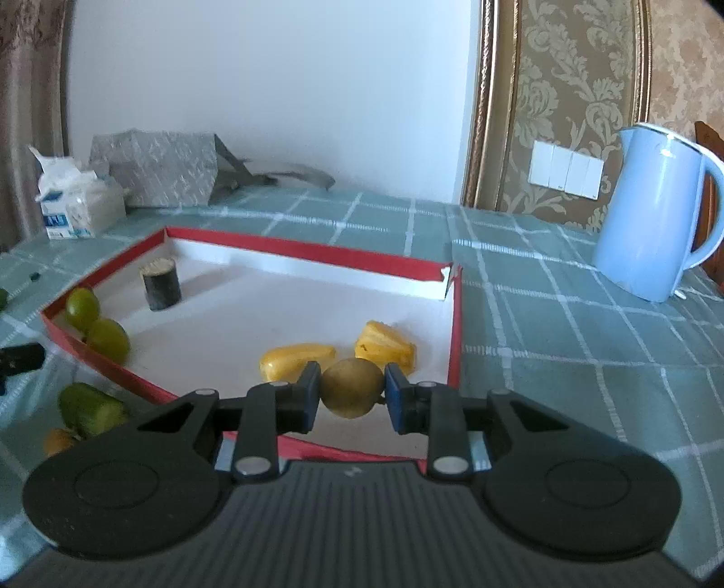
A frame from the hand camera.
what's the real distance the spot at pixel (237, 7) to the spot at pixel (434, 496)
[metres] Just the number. 0.923
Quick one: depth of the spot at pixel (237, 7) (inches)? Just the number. 22.3
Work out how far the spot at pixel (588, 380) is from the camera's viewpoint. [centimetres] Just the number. 21.8
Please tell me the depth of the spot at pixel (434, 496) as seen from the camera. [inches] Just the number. 1.9
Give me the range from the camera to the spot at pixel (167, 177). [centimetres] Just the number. 47.5
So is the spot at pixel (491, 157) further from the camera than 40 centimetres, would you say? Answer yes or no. yes
